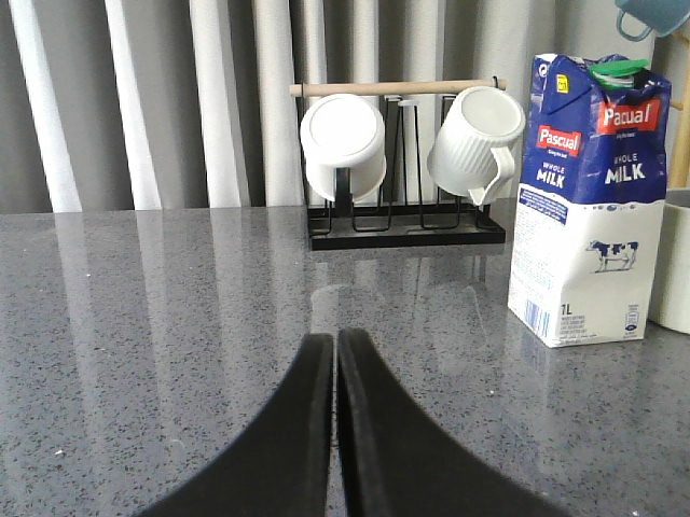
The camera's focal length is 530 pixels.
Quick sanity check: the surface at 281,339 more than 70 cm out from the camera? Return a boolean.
False
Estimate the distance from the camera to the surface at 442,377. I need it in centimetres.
Roughly 35.2 cm
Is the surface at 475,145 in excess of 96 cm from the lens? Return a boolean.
False
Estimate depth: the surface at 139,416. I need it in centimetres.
Roughly 31.9 cm
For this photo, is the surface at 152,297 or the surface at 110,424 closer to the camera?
The surface at 110,424
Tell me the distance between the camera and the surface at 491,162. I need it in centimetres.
Roughly 54.2 cm
